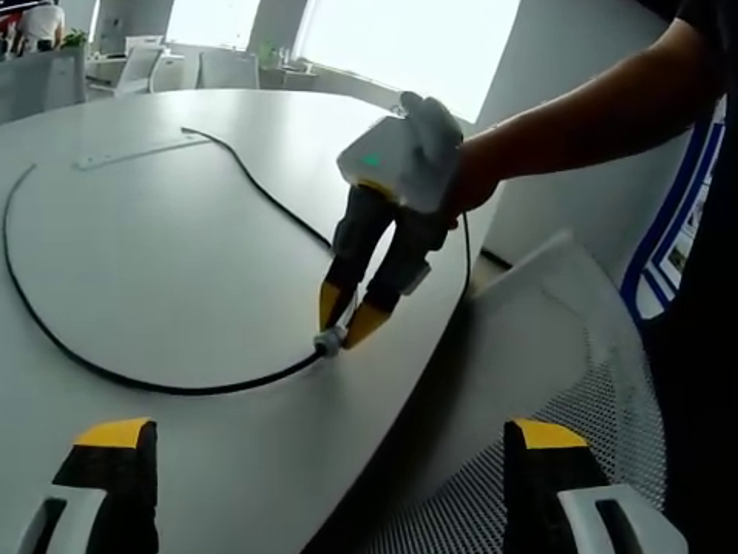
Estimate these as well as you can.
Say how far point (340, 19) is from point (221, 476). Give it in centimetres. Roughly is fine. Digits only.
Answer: 319
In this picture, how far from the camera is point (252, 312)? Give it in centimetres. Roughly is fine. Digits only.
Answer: 28
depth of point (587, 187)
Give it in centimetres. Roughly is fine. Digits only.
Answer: 179
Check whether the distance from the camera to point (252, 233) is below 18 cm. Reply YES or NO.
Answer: NO
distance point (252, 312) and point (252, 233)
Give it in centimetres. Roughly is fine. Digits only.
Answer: 13
